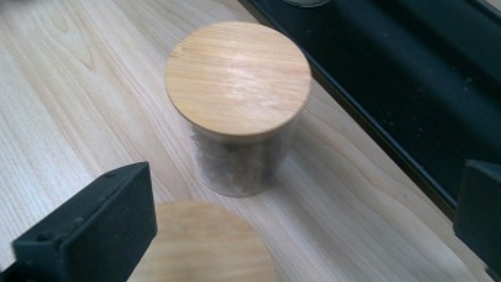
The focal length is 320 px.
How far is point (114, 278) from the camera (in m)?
0.07
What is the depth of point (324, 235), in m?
0.20
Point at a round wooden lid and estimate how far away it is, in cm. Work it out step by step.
Position in the image: (238, 72)
Opposite edges: (167, 79), (310, 79)
Span in the image = 310 - 167 = 143 px
Physical span ≈ 6.5 cm
Distance from the camera = focal length · physical span / span in the image = 320 · 6.5 / 143 = 14.5 cm
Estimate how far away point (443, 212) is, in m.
0.22
